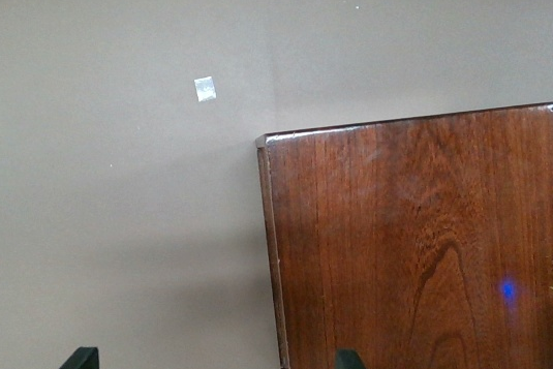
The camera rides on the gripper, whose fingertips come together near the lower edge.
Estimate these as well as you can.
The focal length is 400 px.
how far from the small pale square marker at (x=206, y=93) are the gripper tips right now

~43.6 cm

